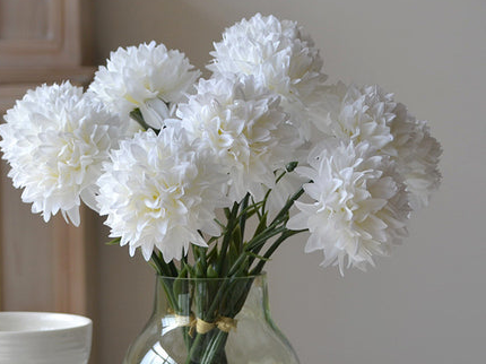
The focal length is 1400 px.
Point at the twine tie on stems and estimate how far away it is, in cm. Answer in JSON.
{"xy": [205, 325], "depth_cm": 94.6}
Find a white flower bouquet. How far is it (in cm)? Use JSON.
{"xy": [224, 174], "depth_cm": 87.5}
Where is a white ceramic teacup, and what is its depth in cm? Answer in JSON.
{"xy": [7, 362], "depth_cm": 106.0}
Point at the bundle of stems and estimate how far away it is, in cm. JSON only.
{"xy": [208, 338], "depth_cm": 94.6}
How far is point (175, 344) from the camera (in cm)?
95.2
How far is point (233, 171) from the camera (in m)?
0.883
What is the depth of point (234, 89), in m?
0.874
